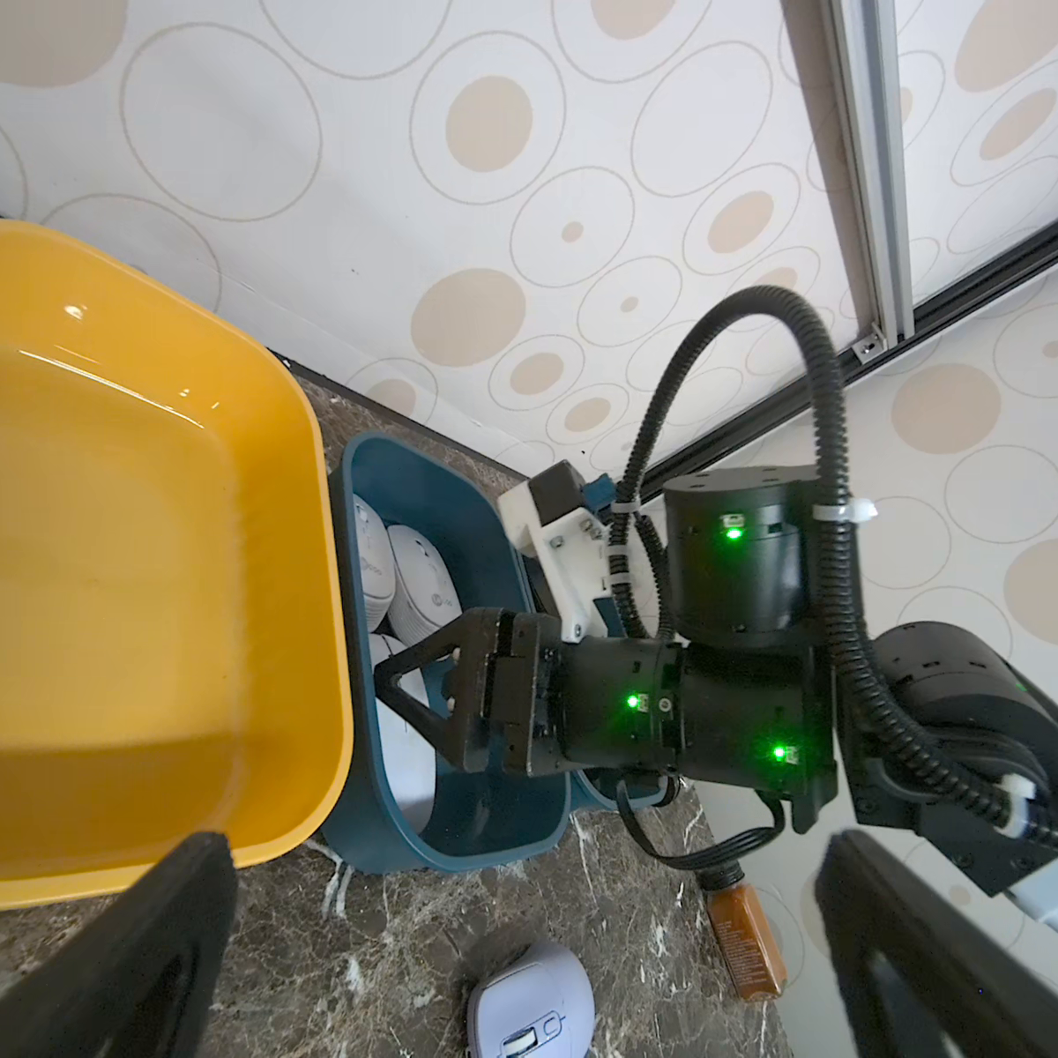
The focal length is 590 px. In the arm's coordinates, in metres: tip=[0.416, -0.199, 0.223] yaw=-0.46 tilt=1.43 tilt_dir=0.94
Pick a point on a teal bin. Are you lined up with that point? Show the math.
Teal bin: at (496, 821)
Where the gripper would land if it went straight down: left of the picture
Gap right in the picture ≈ 0.204 m
Gap up in the picture ≈ 0.139 m
Picture right, in the arm's axes = (cos(yaw), sin(yaw)) = (cos(-0.46), sin(-0.46)) = (0.896, -0.444)
Picture up, in the arm's axes = (-sin(yaw), cos(yaw)) = (0.444, 0.896)
Move = gap right · picture right + gap up · picture up = 0.204 · (0.896, -0.444) + 0.139 · (0.444, 0.896) = (0.244, 0.034) m
Goal = tip + move = (0.416, -0.199) + (0.244, 0.034) = (0.660, -0.165) m
Distance to move = √(0.244² + 0.034²) = 0.246 m
Lined up (within 0.02 m)? 0.246 ≥ 0.02, so no
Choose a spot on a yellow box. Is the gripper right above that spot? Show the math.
Yellow box: at (73, 692)
Where the gripper would land if it went straight down: left of the picture
Gap right in the picture ≈ -0.037 m (as if seen from straight overhead; perspective puts the point's pixel right of the landing spot)
Gap up in the picture ≈ 0.103 m
Picture right, in the arm's axes = (cos(yaw), sin(yaw)) = (cos(-0.46), sin(-0.46)) = (0.896, -0.444)
Picture up, in the arm's axes = (-sin(yaw), cos(yaw)) = (0.444, 0.896)
Move = gap right · picture right + gap up · picture up = -0.037 · (0.896, -0.444) + 0.103 · (0.444, 0.896) = (0.013, 0.109) m
Goal = tip + move = (0.416, -0.199) + (0.013, 0.109) = (0.429, -0.090) m
Distance to move = √(0.013² + 0.109²) = 0.110 m
Lined up (within 0.02 m)? 0.110 ≥ 0.02, so no
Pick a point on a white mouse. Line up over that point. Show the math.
White mouse: at (532, 1004)
Where the gripper would land if it went straight down: left of the picture
Gap right in the picture ≈ 0.230 m
Gap up in the picture ≈ 0.052 m
Picture right, in the arm's axes = (cos(yaw), sin(yaw)) = (cos(-0.46), sin(-0.46)) = (0.896, -0.444)
Picture up, in the arm's axes = (-sin(yaw), cos(yaw)) = (0.444, 0.896)
Move = gap right · picture right + gap up · picture up = 0.230 · (0.896, -0.444) + 0.052 · (0.444, 0.896) = (0.229, -0.056) m
Goal = tip + move = (0.416, -0.199) + (0.229, -0.056) = (0.645, -0.255) m
Distance to move = √(0.229² + (-0.056)²) = 0.236 m
Already lined up (within 0.02 m)? 0.236 ≥ 0.02, so no
